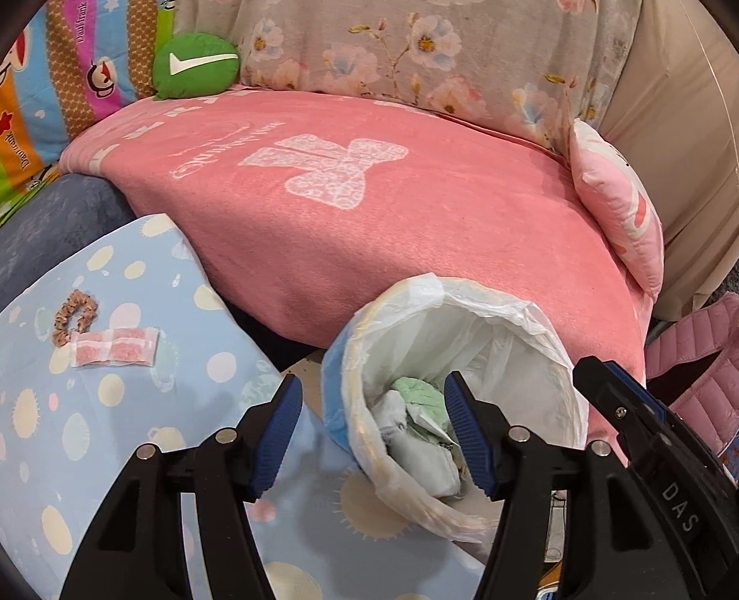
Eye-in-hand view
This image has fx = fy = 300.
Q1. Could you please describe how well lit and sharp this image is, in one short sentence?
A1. The image is adequately lit and reasonably sharp, with the main objects easy to make out.

Q2. please estimate depth for the white-lined bin seen at (490, 324)
A rough figure will do.
A2. 32 cm

Q3. From where this photo was taken, how far away is the spot at pixel (490, 411)? A rough figure will do.
A3. 9 cm

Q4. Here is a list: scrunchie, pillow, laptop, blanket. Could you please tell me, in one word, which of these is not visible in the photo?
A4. Laptop

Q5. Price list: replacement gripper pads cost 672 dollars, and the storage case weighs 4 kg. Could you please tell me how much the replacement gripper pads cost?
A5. 672 dollars

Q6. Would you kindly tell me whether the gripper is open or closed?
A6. It is open.

Q7. Pick the nearer of the spot at pixel (228, 70) and the salmon-pink blanket seen at (418, 219).
A7. the salmon-pink blanket seen at (418, 219)

